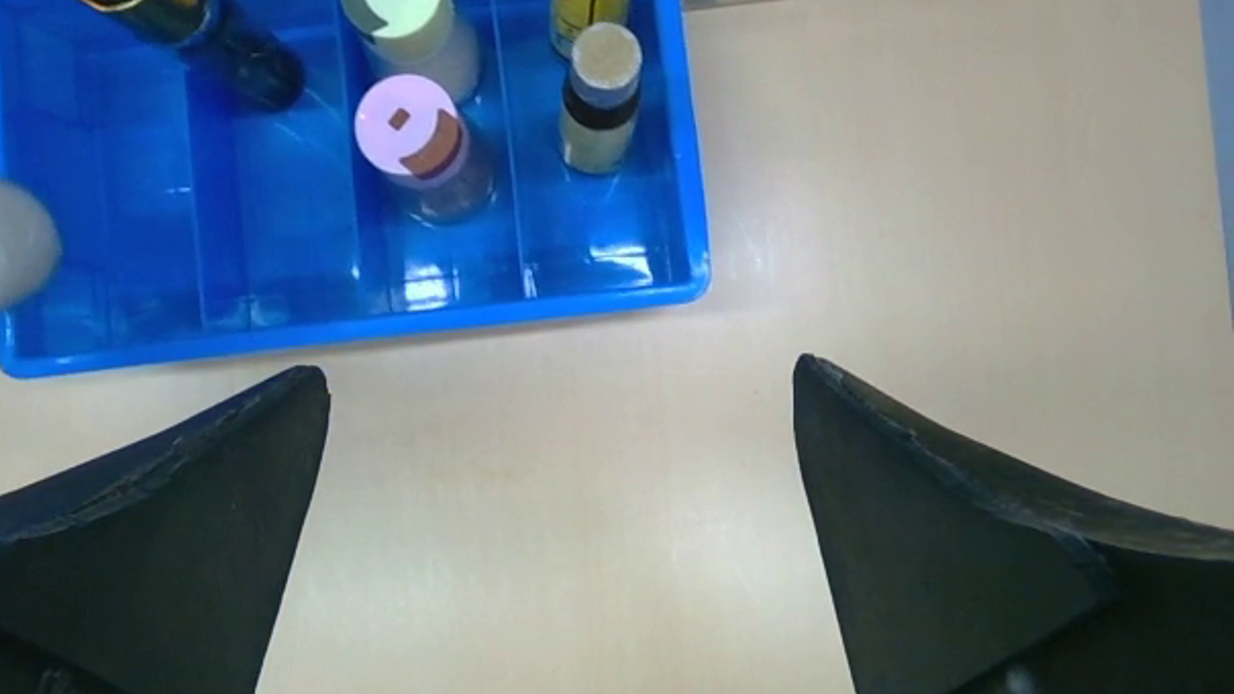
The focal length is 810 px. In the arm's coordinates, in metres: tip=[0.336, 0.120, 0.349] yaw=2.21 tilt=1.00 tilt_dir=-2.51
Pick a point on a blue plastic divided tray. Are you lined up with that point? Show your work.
Blue plastic divided tray: at (229, 229)
Going straight down, the gripper lands at: (573, 382)
Gap right in the picture ~ -0.191 m
Gap up in the picture ~ 0.086 m
Picture right, in the arm's axes = (cos(yaw), sin(yaw)) = (cos(2.21), sin(2.21)) = (-0.597, 0.803)
Picture up, in the arm's axes = (-sin(yaw), cos(yaw)) = (-0.803, -0.597)
Move = gap right * picture right + gap up * picture up = -0.191 * (-0.597, 0.803) + 0.086 * (-0.803, -0.597) = (0.045, -0.205) m
Goal = tip + move = (0.336, 0.120) + (0.045, -0.205) = (0.381, -0.085) m
Distance to move = sqrt(0.045**2 + (-0.205)**2) = 0.210 m
Lined up (within 0.02 m)? 0.210 >= 0.02, so no
